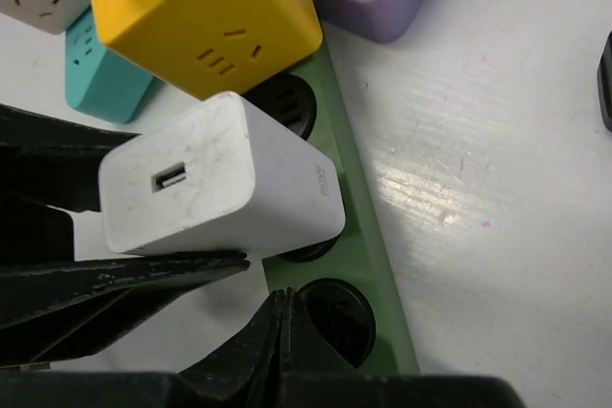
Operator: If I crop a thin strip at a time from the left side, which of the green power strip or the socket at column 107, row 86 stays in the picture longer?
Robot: the green power strip
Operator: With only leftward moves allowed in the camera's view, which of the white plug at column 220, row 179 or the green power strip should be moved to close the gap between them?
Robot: the green power strip
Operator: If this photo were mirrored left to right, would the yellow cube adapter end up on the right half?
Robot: yes
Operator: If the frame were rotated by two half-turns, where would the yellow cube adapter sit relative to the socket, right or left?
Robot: right
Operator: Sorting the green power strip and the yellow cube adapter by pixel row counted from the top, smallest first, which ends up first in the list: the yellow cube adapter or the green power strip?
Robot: the yellow cube adapter
